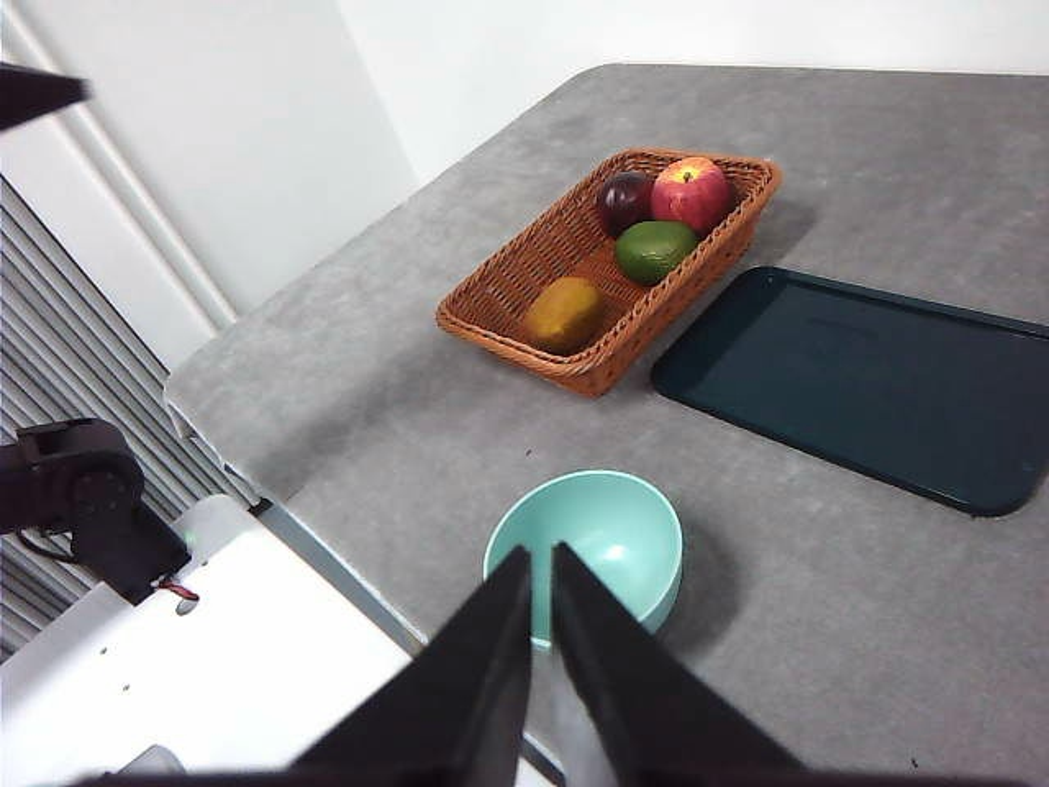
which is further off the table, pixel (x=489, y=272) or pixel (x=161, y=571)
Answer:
pixel (x=489, y=272)
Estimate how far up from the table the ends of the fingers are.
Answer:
30 centimetres
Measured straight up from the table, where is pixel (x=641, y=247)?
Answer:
5 centimetres
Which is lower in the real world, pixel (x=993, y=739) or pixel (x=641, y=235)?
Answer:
pixel (x=993, y=739)
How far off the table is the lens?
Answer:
40 centimetres
